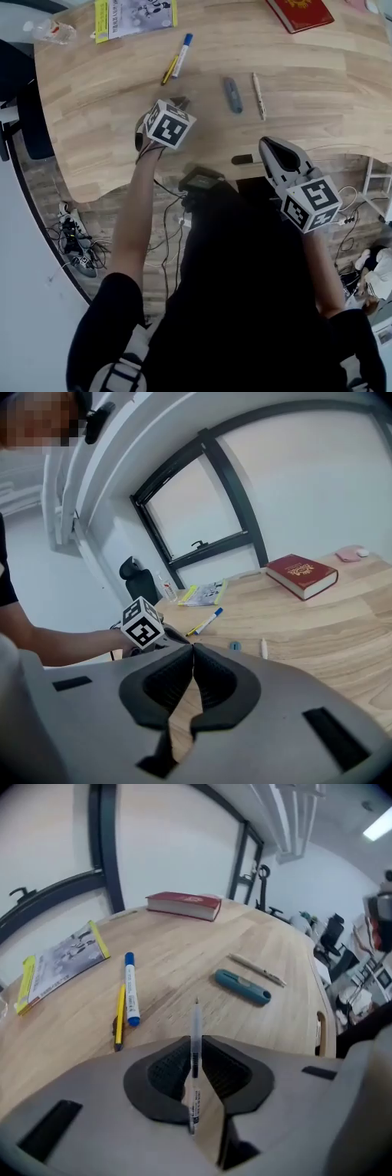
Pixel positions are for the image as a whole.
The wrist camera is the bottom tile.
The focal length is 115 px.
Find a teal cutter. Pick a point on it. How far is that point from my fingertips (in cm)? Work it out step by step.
Where the fingertips would meet: at (202, 1032), depth ≈ 11.0 cm
Teal cutter: at (242, 988), depth ≈ 18.6 cm
Ahead = object depth − fingertip depth = 18.6 − 11.0 = 7.6 cm
Right of the fingertips ≈ 7.2 cm
Down from the fingertips ≈ -3.9 cm
Straight-line distance = √(ahead² + right² + down²) = √(7.6² + 7.2² + (-3.9)²) = 11.2 cm
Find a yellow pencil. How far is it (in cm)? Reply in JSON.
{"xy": [119, 1015], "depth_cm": 13.6}
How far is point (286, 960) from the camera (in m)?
0.288
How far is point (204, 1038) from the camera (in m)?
0.101
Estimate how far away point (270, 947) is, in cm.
31.9
